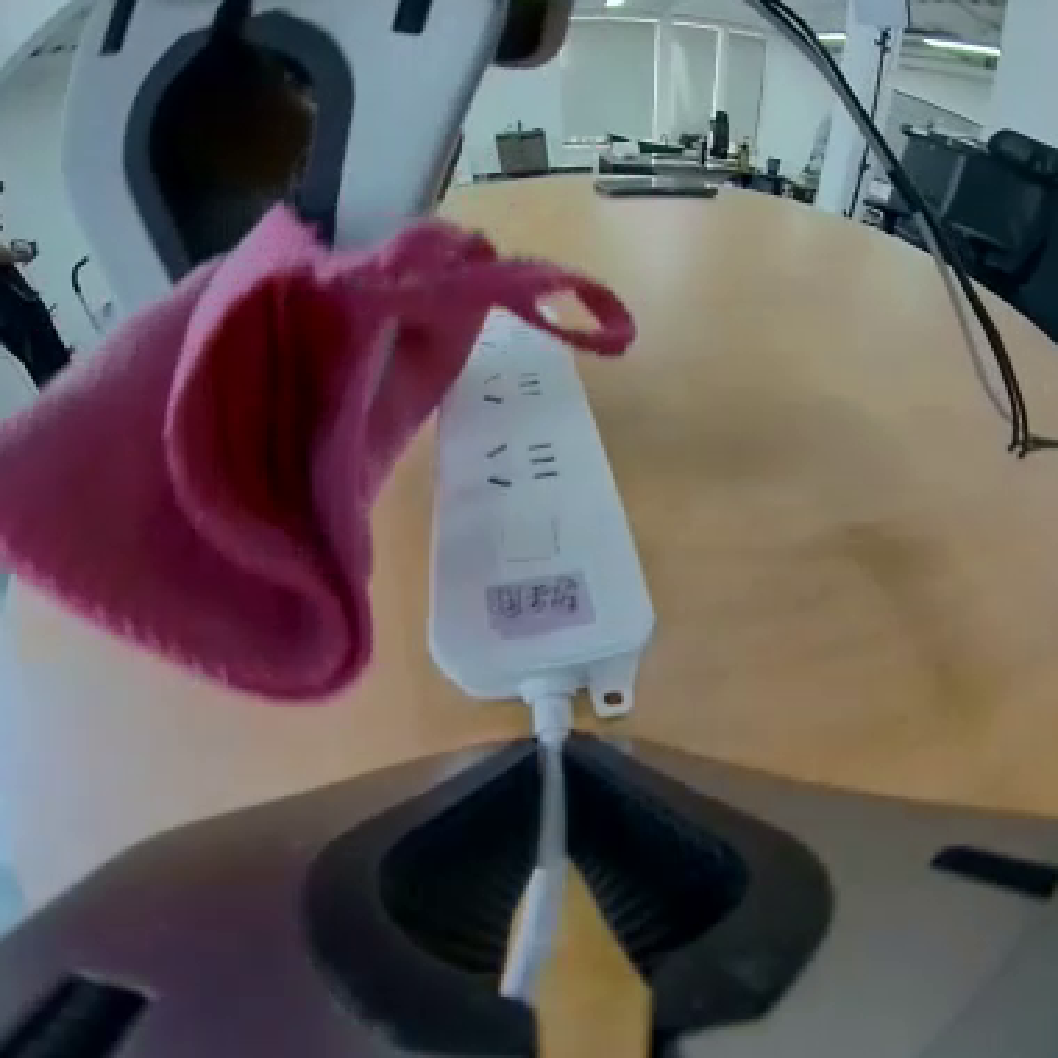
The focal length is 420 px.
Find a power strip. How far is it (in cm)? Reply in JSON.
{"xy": [535, 591], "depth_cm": 11.1}
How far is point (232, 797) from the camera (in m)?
0.106
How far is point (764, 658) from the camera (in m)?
0.133
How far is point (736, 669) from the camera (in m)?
0.131
